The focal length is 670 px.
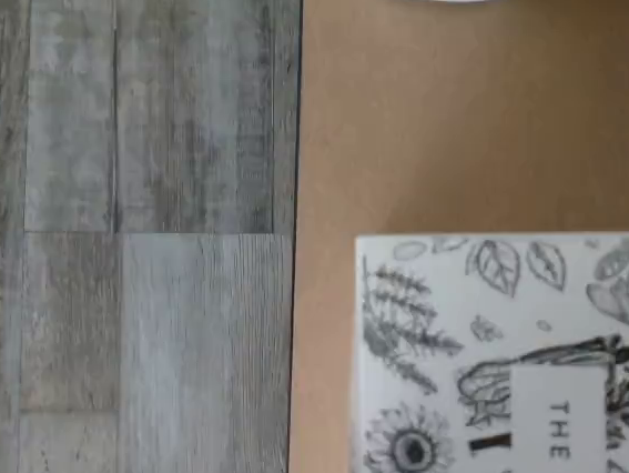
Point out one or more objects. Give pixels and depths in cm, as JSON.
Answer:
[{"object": "tan board", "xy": [434, 120], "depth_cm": 29.2}]

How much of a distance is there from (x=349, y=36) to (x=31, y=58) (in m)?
0.188

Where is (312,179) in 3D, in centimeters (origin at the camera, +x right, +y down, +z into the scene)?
(-0.1, -2.5, 29.3)

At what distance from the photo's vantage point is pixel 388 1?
0.967 feet

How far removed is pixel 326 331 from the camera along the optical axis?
290mm

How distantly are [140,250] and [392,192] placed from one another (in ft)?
0.499

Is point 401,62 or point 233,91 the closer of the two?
point 401,62

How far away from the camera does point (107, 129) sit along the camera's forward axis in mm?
371

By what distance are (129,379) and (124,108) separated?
147 mm

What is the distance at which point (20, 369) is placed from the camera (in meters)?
0.366

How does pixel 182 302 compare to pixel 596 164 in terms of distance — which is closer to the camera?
pixel 596 164

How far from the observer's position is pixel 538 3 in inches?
11.55

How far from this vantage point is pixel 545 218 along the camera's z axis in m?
0.290

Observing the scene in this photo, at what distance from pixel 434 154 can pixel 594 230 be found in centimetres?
7.7

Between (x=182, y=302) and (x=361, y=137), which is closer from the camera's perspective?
(x=361, y=137)

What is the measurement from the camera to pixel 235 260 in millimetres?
367

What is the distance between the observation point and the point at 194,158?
1.213 feet

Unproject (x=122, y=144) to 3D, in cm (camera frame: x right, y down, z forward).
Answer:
(-10.5, -5.0, 37.1)
